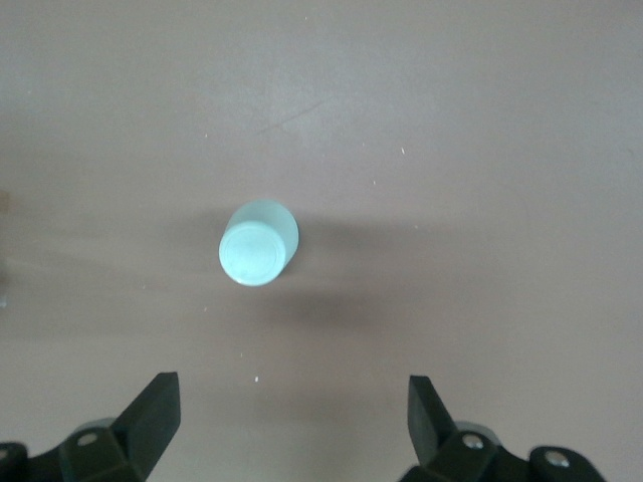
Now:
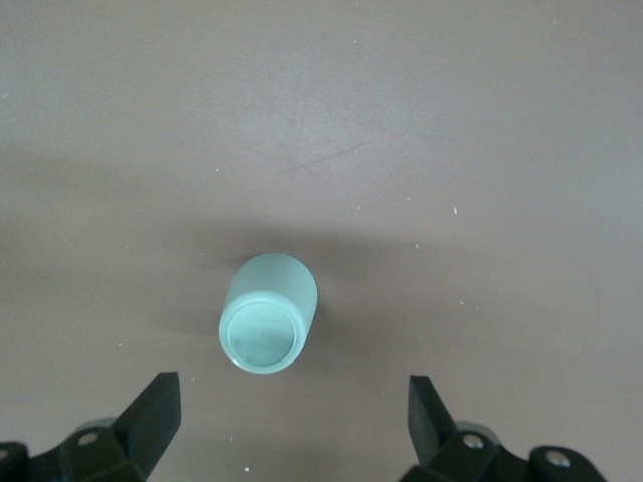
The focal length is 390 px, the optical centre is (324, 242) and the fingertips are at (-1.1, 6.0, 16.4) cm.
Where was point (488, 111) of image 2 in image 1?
[422, 66]
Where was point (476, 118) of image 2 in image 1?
[413, 72]
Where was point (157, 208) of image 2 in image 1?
[160, 173]
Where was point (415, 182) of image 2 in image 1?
[367, 130]
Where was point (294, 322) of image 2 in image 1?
[278, 247]
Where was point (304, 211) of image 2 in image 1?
[280, 163]
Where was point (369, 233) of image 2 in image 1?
[334, 177]
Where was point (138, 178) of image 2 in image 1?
[142, 150]
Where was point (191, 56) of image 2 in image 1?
[175, 44]
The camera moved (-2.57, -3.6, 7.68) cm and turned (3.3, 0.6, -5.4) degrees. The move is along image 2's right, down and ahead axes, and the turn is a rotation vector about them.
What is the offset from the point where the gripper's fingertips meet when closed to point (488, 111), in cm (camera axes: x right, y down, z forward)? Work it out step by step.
In image 1: (422, 66)
Lens distortion: small
Without the rotation = (422, 66) rotated by (-3.3, -0.6, 5.4) degrees = (430, 102)
Disparity in x = 430 - 488 = -58 px
Pixels from centre = 430 - 324 = 106 px
Depth = (focal length * move right - pixels from centre * move ahead) / disparity = (390 * (-2.57) - 106 * 7.68) / (-58) = (-1002.3 - 814.08) / (-58) = -1816.38 / (-58) = 31.3 cm
Right of the camera ≈ 13.3 cm
Down from the camera ≈ -10.6 cm
Offset = (right, down, depth) - fingertips = (13.3, -10.6, 31.3) - (-1.1, 6.0, 16.4) = (14.4, -16.6, 14.9) cm
Between the fingers? no
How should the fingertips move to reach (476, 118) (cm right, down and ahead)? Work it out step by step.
In image 1: (413, 72)
Lens distortion: small
Without the rotation = (413, 72) rotated by (-3.3, -0.6, 5.4) degrees = (421, 107)
Disparity in x = 421 - 476 = -55 px
Pixels from centre = 421 - 324 = 97 px
Depth = (focal length * move right - pixels from centre * move ahead) / disparity = (390 * (-2.57) - 97 * 7.68) / (-55) = (-1002.3 - 744.96) / (-55) = -1747.26 / (-55) = 31.8 cm
Right of the camera ≈ 12.6 cm
Down from the camera ≈ -10.2 cm
Offset = (right, down, depth) - fingertips = (12.6, -10.2, 31.8) - (-1.1, 6.0, 16.4) = (13.7, -16.2, 15.4) cm
Between the fingers? no
